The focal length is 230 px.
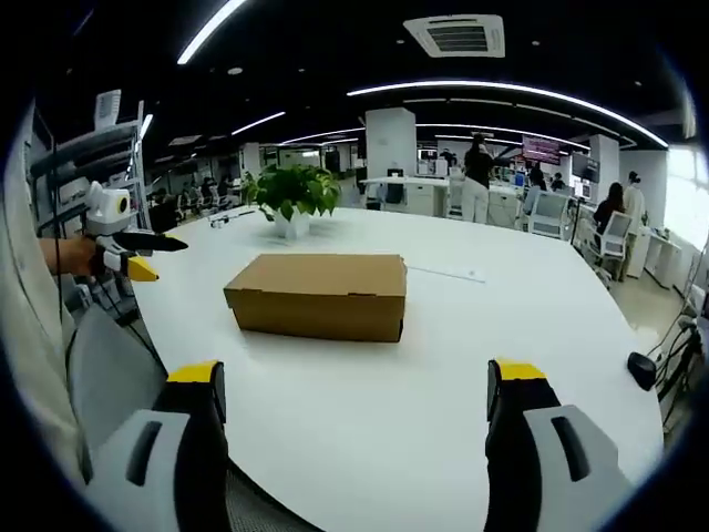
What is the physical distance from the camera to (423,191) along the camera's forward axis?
3075 millimetres

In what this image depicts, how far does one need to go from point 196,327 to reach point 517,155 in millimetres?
6684

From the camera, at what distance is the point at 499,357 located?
0.968 feet

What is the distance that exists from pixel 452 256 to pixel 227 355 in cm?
62.7

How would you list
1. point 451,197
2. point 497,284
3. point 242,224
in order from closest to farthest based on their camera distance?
point 497,284
point 242,224
point 451,197

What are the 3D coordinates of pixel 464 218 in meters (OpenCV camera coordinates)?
(1.371, -0.540, 2.683)

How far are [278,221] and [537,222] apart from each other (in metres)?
2.60

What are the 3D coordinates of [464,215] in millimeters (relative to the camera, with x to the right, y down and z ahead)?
(1359, -577, 2656)

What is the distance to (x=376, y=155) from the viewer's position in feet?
17.69

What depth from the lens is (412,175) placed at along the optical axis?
5.30m

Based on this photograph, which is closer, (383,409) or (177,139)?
(383,409)

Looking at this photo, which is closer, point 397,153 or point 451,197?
point 451,197

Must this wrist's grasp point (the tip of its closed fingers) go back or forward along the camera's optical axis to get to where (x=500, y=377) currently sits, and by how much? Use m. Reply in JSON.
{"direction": "back", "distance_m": 0.049}

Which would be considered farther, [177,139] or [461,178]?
[177,139]

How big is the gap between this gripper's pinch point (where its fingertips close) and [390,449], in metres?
0.17

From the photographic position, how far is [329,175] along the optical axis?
856mm

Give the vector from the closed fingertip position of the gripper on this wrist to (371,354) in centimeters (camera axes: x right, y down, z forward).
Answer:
(1.3, 8.5, 20.8)

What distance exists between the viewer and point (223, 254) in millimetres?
772

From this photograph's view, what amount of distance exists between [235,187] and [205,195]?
0.91m

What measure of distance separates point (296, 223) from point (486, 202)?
244.1 cm

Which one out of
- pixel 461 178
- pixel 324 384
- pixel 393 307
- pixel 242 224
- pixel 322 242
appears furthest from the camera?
pixel 461 178

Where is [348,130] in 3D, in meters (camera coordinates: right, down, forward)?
(-0.190, -3.400, 5.361)

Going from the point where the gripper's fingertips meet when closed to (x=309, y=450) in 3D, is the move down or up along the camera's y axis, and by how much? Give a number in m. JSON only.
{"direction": "down", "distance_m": 0.153}

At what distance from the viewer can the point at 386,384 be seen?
0.28 meters

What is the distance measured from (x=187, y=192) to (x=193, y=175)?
1.596 feet

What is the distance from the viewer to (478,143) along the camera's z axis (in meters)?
2.25

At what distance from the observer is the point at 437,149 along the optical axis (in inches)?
218.23
